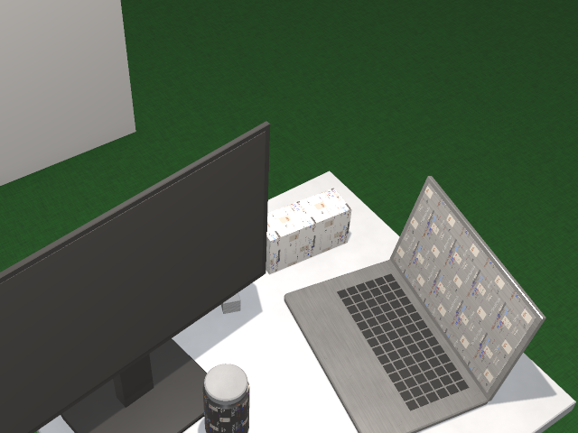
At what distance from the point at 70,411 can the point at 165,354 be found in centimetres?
17.7

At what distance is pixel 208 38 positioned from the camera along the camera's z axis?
3378mm

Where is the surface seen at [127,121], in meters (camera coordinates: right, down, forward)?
(-0.546, -0.322, 2.918)

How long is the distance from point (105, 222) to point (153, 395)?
1.398ft

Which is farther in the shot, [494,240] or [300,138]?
[300,138]

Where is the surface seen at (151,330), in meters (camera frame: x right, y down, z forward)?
(-0.203, 0.168, 1.269)

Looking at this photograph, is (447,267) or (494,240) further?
(494,240)

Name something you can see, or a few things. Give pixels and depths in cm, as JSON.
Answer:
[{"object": "box", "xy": [306, 229], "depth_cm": 154.3}, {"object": "laptop", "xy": [419, 324], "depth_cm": 149.5}]

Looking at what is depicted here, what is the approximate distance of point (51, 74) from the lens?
8.570 feet

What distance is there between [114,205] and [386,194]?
873 millimetres

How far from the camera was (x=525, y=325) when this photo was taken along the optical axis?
1301 millimetres

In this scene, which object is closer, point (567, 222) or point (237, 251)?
point (237, 251)

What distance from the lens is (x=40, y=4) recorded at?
2.443 metres

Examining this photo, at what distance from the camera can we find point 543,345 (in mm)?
2410

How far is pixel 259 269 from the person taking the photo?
4.583 ft

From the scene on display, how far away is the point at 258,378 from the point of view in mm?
1421

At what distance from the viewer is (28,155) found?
2.753 metres

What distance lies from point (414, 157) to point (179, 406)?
69.12 inches
